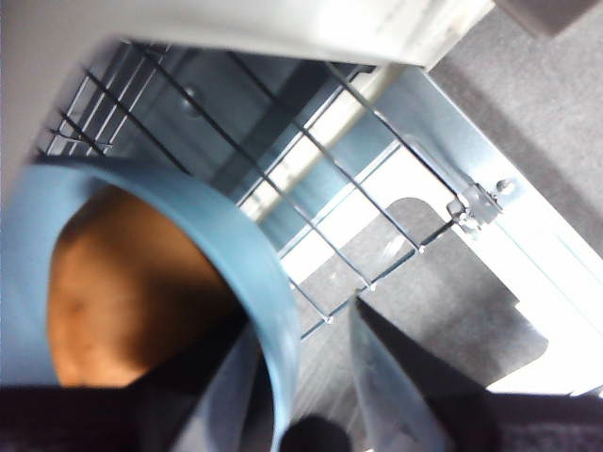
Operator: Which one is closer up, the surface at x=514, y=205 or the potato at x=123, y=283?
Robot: The potato at x=123, y=283
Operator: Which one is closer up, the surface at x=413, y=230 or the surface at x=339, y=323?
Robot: The surface at x=413, y=230
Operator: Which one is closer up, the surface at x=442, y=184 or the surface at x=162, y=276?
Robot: The surface at x=162, y=276
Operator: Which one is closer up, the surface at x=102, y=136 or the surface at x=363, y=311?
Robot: The surface at x=363, y=311
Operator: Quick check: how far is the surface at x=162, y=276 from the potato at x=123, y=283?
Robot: 1.0 cm
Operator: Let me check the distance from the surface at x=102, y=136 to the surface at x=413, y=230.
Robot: 18.3 cm
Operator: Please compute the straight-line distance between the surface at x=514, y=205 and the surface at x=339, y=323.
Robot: 12.0 cm
